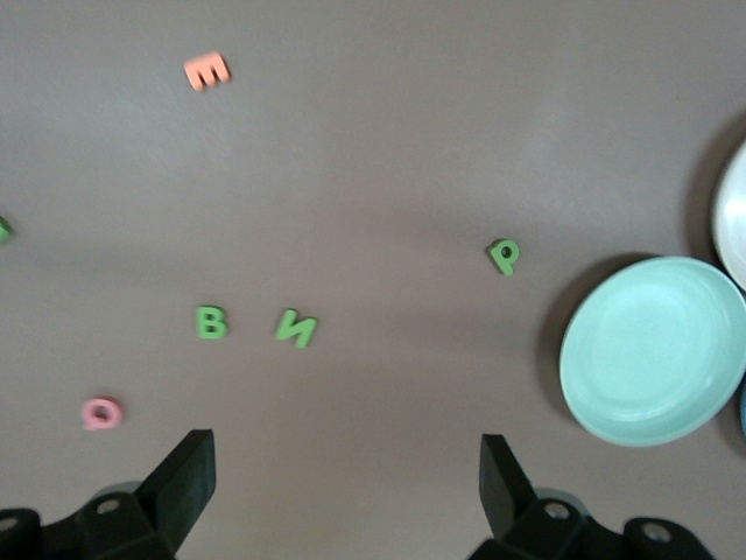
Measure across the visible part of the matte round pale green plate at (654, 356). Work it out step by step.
Real span ≈ 20.0 cm
Edge pixels: (652, 259), (652, 445)
Apparent span = 445 - 259 = 186 px
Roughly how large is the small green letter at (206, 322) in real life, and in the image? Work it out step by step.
Real span ≈ 2.8 cm
Edge pixels: (196, 322), (225, 322)
Apparent span = 225 - 196 = 29 px
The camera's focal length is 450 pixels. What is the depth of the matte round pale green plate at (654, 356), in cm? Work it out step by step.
Depth = focal length × real span / apparent span = 450 × 20.0 / 186 = 48.4 cm
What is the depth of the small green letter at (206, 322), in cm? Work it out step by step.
Depth = focal length × real span / apparent span = 450 × 2.8 / 29 = 43.4 cm
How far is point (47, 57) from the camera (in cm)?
38.0
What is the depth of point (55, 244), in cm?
41.4
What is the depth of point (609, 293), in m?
0.467
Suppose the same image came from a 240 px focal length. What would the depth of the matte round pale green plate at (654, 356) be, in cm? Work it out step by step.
Depth = focal length × real span / apparent span = 240 × 20.0 / 186 = 25.8 cm
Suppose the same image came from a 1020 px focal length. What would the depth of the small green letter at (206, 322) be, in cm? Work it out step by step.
Depth = focal length × real span / apparent span = 1020 × 2.8 / 29 = 98.5 cm
